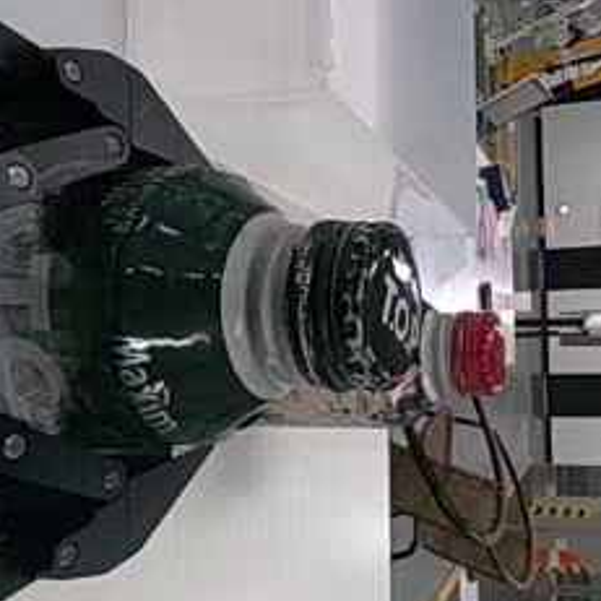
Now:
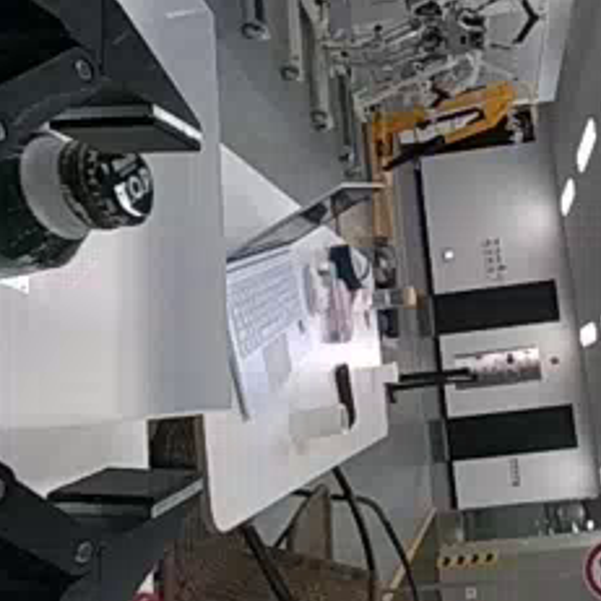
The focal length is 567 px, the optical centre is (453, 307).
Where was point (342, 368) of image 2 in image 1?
[486, 286]
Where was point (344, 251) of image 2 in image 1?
[494, 171]
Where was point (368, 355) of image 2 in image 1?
[504, 281]
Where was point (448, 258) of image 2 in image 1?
[563, 213]
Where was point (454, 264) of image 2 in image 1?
[568, 219]
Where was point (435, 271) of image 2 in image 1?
[548, 225]
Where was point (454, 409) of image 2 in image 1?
[556, 366]
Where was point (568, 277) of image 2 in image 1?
out of view
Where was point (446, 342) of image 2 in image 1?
[553, 298]
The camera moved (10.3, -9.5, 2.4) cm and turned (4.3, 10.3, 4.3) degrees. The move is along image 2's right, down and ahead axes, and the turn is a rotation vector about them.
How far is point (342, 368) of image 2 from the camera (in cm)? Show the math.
In image 1: (486, 286)
Lens distortion: small
Corrected for the turn = (486, 286) rotated by (-4.3, -10.3, -4.3) degrees = (384, 330)
Shift in x = 384 - 342 = 42 px
Pixels from centre = 384 - 453 = -69 px
Depth = (focal length * move right - pixels from centre * move ahead) / shift = (567 * 10.3 - (-69) * 2.4) / 42 = (5840.1 - (-165.6)) / 42 = 6005.7 / 42 = 143.0 cm
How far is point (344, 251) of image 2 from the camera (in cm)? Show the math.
In image 1: (494, 171)
Lens distortion: small
Corrected for the turn = (494, 171) rotated by (-4.3, -10.3, -4.3) degrees = (383, 216)
Shift in x = 383 - 344 = 39 px
Pixels from centre = 383 - 453 = -70 px
Depth = (focal length * move right - pixels from centre * move ahead) / shift = (567 * 10.3 - (-70) * 2.4) / 39 = (5840.1 - (-168)) / 39 = 6008.1 / 39 = 154.1 cm
